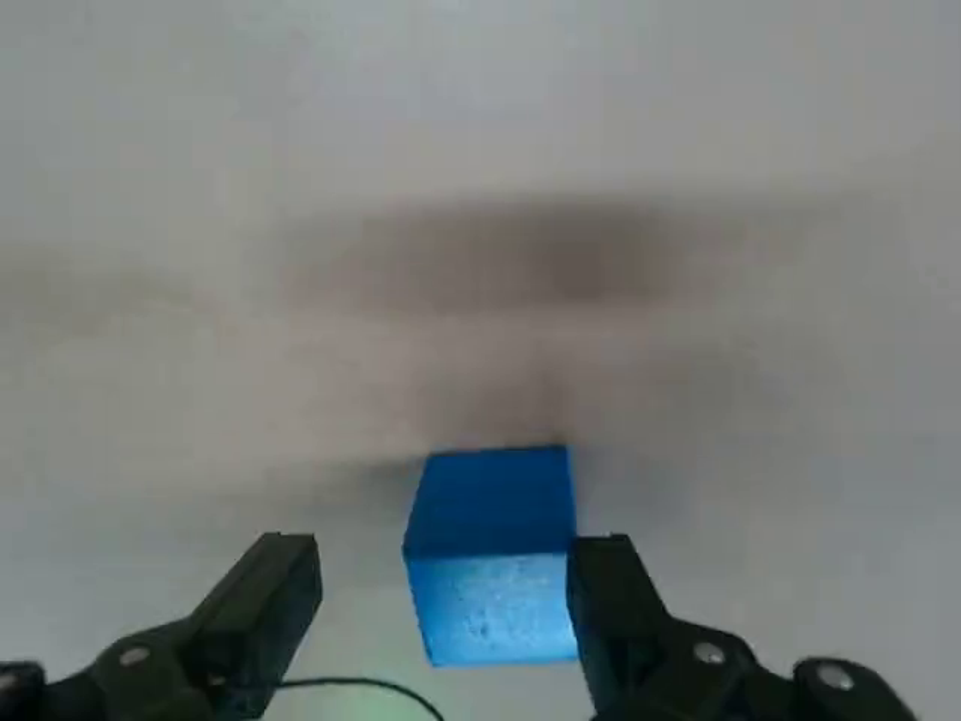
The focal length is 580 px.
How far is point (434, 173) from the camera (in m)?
0.16
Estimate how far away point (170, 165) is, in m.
0.17
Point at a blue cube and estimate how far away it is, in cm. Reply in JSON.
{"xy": [493, 549], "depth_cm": 15.9}
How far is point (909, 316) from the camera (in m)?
0.18
